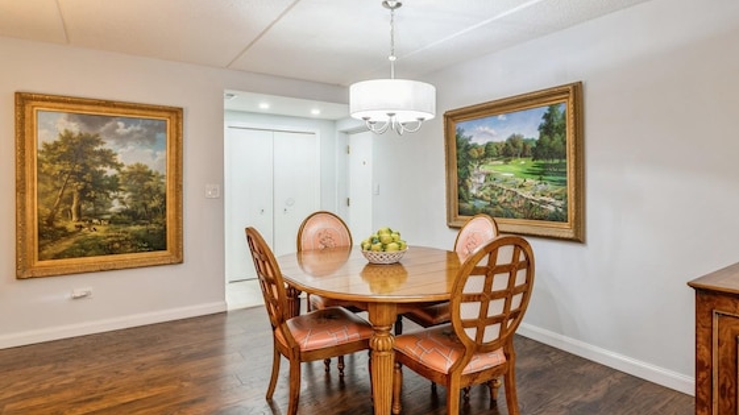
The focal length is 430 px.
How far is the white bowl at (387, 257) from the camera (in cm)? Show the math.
Opposite edges: (361, 253), (407, 251)
Actual span ≈ 27.3 cm
Span in the image = sqrt((407 - 361)^2 + (253 - 251)^2) = 46 px
Depth = focal length * actual span / span in the image = 430 * 27.3 / 46 = 255.2 cm
